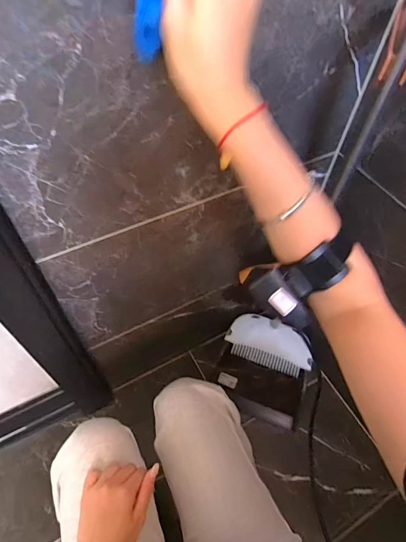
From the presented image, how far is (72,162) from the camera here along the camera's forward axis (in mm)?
388

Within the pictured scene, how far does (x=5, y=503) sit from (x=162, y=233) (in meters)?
0.734

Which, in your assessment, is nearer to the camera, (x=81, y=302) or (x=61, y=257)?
(x=61, y=257)

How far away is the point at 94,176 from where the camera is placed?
41.3 centimetres

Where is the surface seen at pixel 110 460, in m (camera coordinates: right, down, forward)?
(-0.132, 0.270, 0.501)

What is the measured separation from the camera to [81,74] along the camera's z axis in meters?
0.327

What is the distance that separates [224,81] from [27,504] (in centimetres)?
95.8

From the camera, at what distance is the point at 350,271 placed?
12.08 inches

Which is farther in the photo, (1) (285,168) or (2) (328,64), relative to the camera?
(2) (328,64)

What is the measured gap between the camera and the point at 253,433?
0.945 metres

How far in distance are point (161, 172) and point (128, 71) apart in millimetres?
138

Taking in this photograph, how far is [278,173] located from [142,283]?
396 millimetres

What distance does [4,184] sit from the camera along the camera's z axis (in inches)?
14.52

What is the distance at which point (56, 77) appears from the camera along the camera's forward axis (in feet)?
1.045

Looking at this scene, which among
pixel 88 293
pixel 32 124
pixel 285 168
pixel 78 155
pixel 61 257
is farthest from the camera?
pixel 88 293

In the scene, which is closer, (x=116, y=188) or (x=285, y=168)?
(x=285, y=168)

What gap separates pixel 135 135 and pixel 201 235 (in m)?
0.241

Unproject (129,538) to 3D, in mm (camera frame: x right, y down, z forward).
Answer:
(-89, 326, 429)

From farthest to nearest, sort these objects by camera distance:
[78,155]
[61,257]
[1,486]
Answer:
[1,486] > [61,257] > [78,155]

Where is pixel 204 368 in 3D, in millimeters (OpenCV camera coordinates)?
(4, 269, 975)

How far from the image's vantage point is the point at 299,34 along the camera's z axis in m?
0.416

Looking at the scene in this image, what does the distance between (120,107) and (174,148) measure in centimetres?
9.4

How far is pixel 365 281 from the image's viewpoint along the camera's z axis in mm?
305
